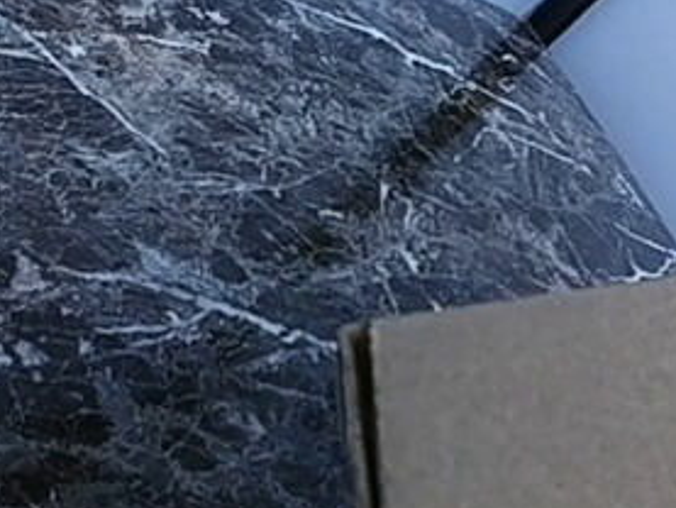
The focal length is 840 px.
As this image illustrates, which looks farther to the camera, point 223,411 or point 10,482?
point 223,411

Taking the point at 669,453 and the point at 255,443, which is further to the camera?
the point at 255,443

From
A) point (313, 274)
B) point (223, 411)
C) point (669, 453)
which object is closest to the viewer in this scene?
point (669, 453)

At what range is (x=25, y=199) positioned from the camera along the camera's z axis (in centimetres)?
27.7

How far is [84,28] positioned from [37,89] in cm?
5.4

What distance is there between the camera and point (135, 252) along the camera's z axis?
0.970 ft

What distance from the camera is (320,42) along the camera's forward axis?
492 mm

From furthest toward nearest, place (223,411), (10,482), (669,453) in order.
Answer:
(223,411), (10,482), (669,453)

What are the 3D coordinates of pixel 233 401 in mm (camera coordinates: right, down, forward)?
(-36, 50, 281)

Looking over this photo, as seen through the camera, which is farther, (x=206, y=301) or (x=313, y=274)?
(x=313, y=274)

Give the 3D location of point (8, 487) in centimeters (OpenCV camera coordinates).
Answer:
(-9.0, 6.3, 21.1)

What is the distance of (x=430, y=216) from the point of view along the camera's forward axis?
1.460 ft

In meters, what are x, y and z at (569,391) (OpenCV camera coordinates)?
(0.023, 0.014, 0.080)

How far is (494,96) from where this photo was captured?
618 mm

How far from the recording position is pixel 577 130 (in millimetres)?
702

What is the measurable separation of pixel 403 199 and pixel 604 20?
0.528 m

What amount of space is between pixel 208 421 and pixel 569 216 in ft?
1.212

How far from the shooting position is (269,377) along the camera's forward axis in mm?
299

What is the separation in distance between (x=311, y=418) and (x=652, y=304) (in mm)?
223

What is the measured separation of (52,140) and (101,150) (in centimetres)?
2.2

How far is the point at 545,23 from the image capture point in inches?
34.15

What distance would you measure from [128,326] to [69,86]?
112mm

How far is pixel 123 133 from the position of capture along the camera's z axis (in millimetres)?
330
